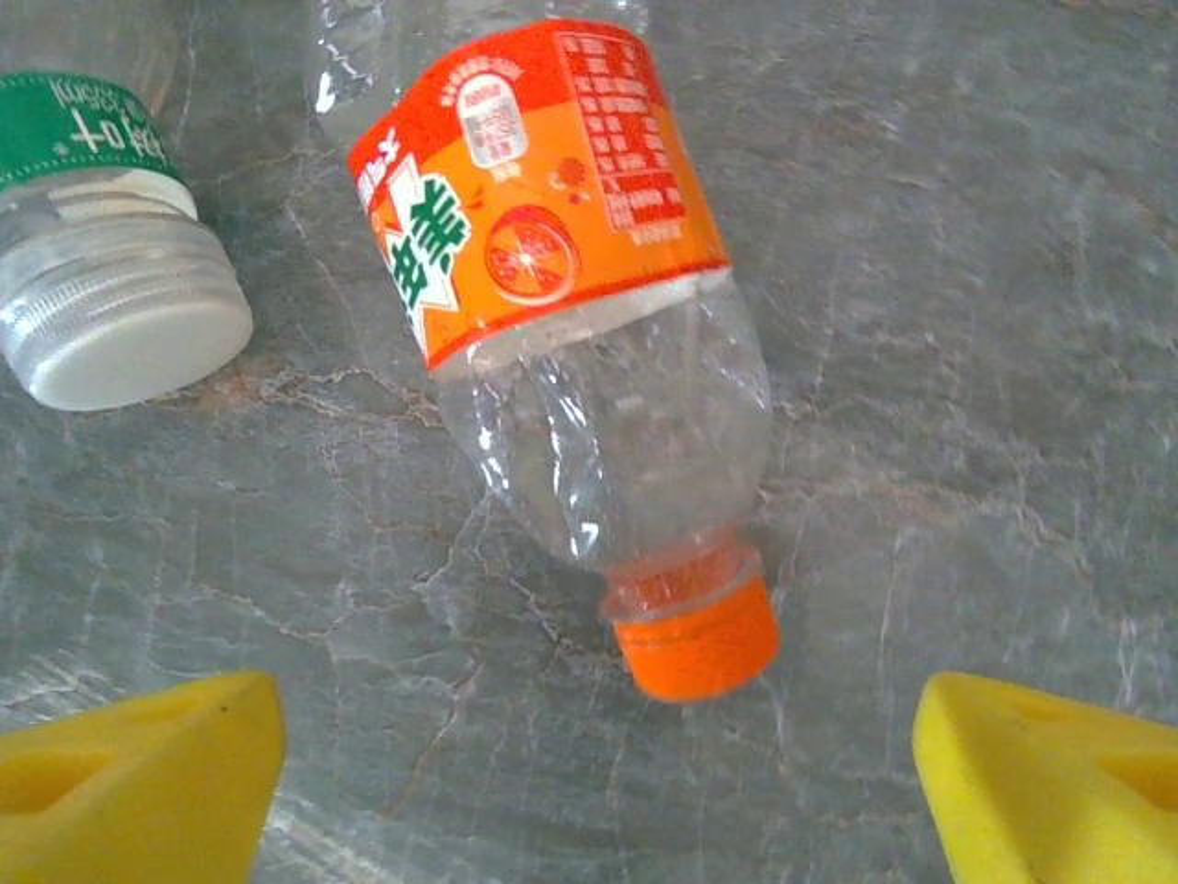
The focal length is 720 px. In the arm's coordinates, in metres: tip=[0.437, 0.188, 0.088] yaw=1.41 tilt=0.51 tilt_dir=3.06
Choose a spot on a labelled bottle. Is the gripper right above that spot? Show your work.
Labelled bottle: at (534, 201)
Where the gripper would land: (607, 638)
Gap right in the picture ≈ -0.009 m
Gap up in the picture ≈ 0.069 m
Picture right, in the arm's axes = (cos(yaw), sin(yaw)) = (cos(1.41), sin(1.41)) = (0.160, 0.987)
Picture up, in the arm's axes = (-sin(yaw), cos(yaw)) = (-0.987, 0.160)
Move = gap right * picture right + gap up * picture up = -0.009 * (0.160, 0.987) + 0.069 * (-0.987, 0.160) = (-0.070, 0.002) m
Target = tip + move = (0.437, 0.188) + (-0.070, 0.002) = (0.367, 0.190) m
Distance to move = sqrt((-0.070)^2 + 0.002^2) = 0.070 m
Lined up (within 0.02 m)? 0.070 >= 0.02, so no
